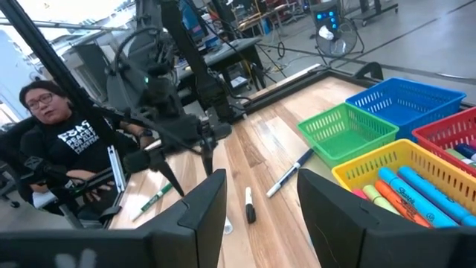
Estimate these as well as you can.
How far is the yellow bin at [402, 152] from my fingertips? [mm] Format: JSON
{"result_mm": 316}
